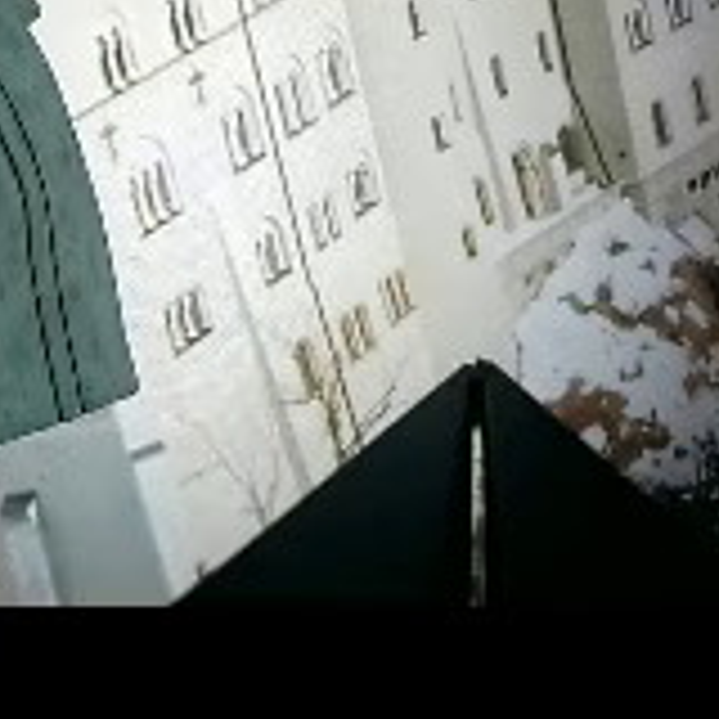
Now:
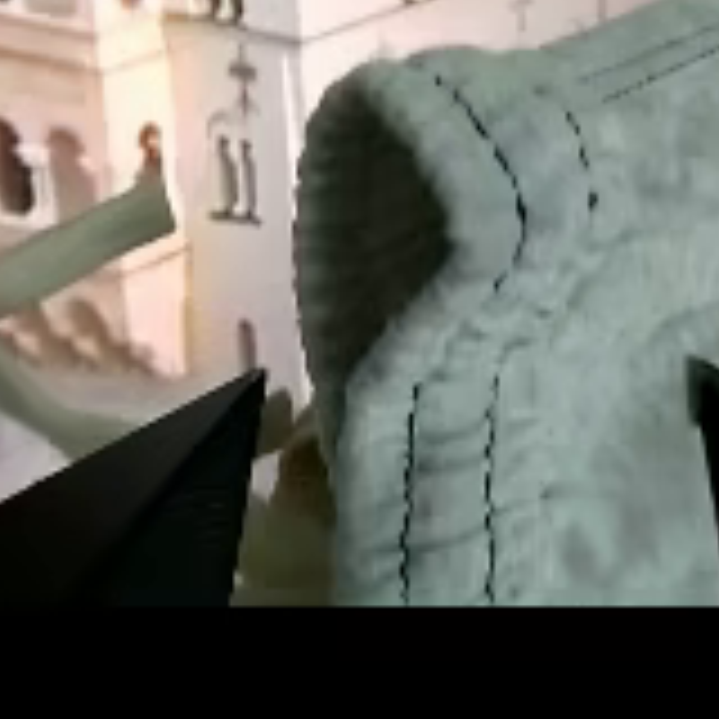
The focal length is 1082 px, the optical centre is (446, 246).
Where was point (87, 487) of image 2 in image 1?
on the gripper
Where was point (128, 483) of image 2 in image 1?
on the gripper
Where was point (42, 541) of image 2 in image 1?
on the gripper
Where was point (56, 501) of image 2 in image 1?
on the gripper
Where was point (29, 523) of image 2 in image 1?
on the gripper
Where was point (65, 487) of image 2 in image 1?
on the gripper
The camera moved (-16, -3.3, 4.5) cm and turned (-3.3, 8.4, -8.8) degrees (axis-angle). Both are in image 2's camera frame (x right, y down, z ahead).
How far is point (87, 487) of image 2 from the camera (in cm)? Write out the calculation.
Match in image 1: it moves with the camera, so can't triangulate
Estimated depth: about 8.9 cm
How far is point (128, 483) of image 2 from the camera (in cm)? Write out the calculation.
Match in image 1: it moves with the camera, so can't triangulate
Estimated depth: about 9.0 cm
